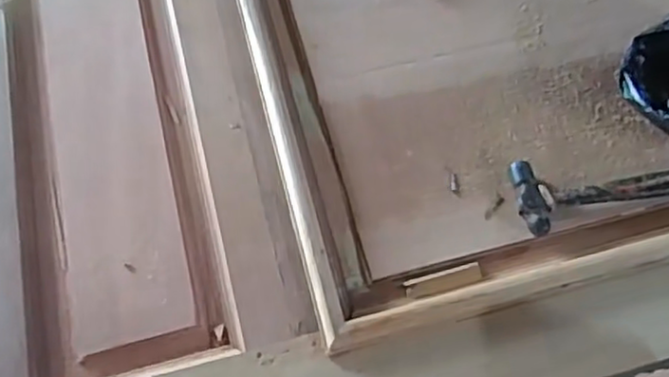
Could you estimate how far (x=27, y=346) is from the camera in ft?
2.041

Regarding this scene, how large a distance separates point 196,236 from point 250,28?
0.249 meters

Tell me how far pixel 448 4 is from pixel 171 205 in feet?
1.320

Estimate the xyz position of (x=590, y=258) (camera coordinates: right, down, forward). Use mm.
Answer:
(252, 68, 652)

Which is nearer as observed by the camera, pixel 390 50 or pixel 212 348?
pixel 212 348

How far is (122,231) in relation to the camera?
2.225 feet

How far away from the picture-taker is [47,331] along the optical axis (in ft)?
2.079

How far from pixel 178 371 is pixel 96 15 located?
0.435m

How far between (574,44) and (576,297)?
1.047 feet

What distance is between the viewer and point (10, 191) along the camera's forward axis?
0.689 m

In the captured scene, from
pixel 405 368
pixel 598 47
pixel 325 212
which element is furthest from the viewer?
pixel 598 47

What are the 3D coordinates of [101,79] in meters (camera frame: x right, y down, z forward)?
(-0.262, -0.124, 0.759)

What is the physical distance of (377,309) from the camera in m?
0.655

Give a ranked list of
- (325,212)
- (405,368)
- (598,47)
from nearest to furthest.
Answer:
(405,368) → (325,212) → (598,47)

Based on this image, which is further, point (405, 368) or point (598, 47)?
point (598, 47)

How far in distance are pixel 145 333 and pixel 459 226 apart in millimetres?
321

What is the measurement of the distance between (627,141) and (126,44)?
0.581m

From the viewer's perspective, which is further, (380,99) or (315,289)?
(380,99)

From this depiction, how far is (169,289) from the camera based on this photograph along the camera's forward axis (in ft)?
2.145

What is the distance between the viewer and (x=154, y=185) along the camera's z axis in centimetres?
70.1

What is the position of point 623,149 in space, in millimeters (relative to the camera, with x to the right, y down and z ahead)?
(323, -44, 732)

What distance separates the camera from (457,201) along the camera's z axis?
0.694 meters

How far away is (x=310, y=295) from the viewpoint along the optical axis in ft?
2.096
